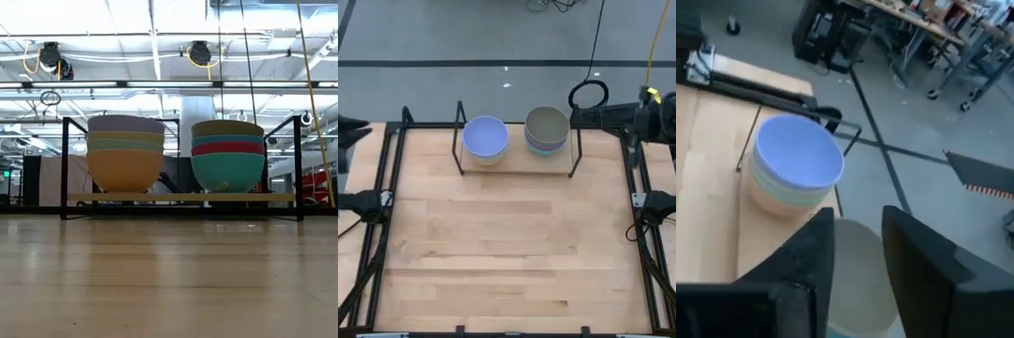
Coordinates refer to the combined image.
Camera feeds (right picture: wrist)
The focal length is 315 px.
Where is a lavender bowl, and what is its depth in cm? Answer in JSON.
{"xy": [797, 153], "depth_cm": 51.0}
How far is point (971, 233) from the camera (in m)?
2.332
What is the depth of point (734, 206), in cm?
58.7
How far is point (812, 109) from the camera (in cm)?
87.8
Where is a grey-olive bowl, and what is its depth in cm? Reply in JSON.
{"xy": [854, 281], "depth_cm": 40.4}
